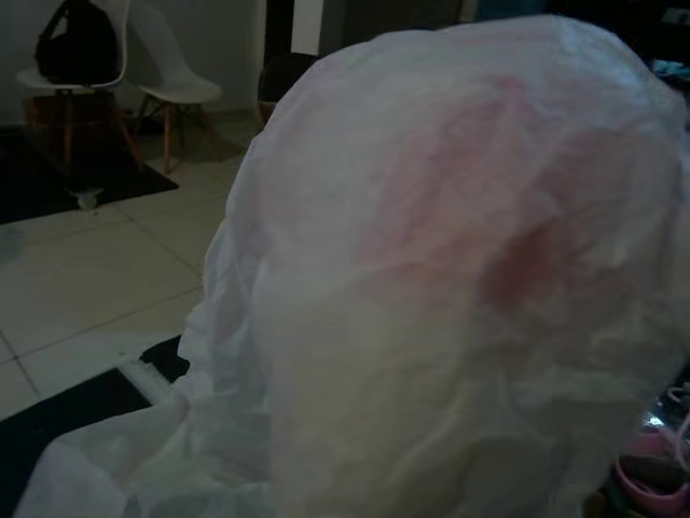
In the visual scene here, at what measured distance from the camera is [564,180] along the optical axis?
0.09m

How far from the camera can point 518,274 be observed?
0.297ft

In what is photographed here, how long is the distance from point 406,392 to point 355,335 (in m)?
0.02

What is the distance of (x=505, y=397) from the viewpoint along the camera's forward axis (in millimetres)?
92

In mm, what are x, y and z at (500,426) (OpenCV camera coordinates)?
(33, 36, 91)

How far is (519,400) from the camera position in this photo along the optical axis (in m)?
0.09

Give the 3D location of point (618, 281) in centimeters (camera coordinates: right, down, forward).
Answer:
(5.7, 0.6, 9.2)

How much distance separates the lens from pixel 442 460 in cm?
9.0

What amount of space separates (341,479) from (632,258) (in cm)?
7.7

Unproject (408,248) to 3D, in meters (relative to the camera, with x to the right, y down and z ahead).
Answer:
(0.013, -0.001, 0.092)

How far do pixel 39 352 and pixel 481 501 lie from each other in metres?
1.31

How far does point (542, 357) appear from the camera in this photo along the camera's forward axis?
0.09 metres

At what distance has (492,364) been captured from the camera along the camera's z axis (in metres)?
0.09

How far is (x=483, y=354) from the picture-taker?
3.56 inches

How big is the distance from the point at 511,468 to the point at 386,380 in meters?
0.03

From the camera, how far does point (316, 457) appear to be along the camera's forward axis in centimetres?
9.6

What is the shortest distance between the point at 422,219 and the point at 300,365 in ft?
0.14
